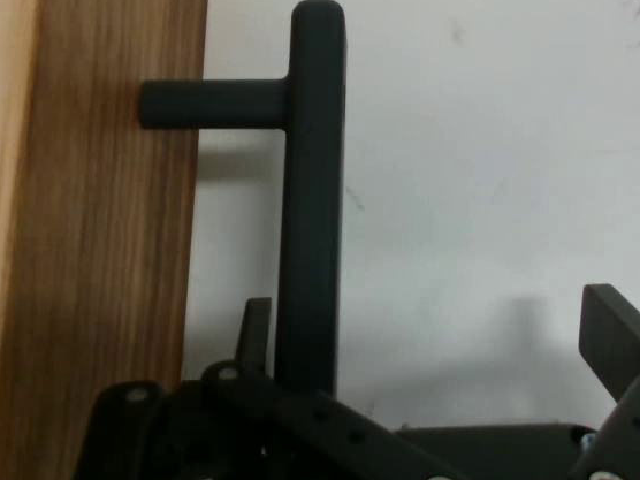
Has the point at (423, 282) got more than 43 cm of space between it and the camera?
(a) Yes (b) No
b

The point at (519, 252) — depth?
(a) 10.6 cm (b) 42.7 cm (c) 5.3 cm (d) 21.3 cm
d

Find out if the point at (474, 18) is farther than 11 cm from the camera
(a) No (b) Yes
b

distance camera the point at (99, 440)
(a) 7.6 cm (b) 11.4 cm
b

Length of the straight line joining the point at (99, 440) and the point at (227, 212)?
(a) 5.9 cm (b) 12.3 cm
b

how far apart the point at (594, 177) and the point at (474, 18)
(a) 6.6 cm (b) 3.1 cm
a

